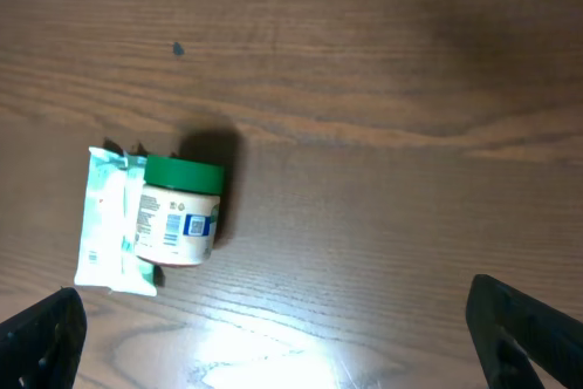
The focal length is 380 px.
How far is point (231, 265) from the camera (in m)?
0.35
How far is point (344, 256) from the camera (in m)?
0.33
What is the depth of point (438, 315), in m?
0.31
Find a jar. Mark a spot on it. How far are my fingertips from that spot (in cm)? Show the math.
Where the fingertips would meet: pixel (266, 316), depth ≈ 9.5 cm
Jar: pixel (180, 197), depth ≈ 29.2 cm
Ahead = object depth - fingertip depth = 29.2 - 9.5 = 19.7 cm
Right of the fingertips ≈ -6.6 cm
Down from the fingertips ≈ -1.9 cm
Total distance = sqrt(ahead^2 + right^2 + down^2) = sqrt(19.7^2 + (-6.6)^2 + (-1.9)^2) = 20.9 cm
